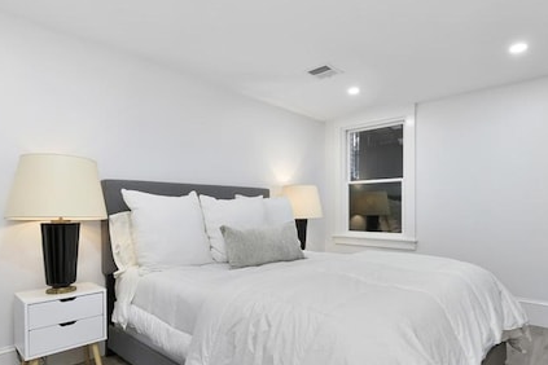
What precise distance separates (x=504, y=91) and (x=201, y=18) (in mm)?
2957

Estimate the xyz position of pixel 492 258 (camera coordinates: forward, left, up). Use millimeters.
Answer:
(3385, -2248, -787)

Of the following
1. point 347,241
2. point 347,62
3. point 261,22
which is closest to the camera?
point 261,22

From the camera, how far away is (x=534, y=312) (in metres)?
3.09

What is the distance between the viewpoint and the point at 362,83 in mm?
3485

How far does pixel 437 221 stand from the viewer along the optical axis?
3.80 metres

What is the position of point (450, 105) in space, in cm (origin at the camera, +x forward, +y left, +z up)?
(381, -194, 82)

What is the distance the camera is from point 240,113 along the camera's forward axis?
377 centimetres

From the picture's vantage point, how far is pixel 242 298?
5.01 feet

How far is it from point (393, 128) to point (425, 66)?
138 cm

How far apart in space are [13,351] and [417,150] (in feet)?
13.5

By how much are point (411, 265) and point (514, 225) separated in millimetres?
1926

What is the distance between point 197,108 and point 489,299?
281 centimetres

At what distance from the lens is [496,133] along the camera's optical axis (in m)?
3.46

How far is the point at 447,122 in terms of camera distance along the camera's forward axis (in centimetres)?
381

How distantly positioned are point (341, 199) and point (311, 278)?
3.08 meters

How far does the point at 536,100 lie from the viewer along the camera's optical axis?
3.24m

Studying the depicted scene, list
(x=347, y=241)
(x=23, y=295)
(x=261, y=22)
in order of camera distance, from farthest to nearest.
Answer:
(x=347, y=241) > (x=261, y=22) > (x=23, y=295)

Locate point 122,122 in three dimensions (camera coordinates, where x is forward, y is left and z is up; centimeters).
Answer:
(283, 120, 46)

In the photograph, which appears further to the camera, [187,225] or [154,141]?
[154,141]

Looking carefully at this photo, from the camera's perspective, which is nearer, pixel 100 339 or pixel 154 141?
pixel 100 339

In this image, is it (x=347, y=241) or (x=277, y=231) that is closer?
(x=277, y=231)

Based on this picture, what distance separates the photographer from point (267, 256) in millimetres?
2399
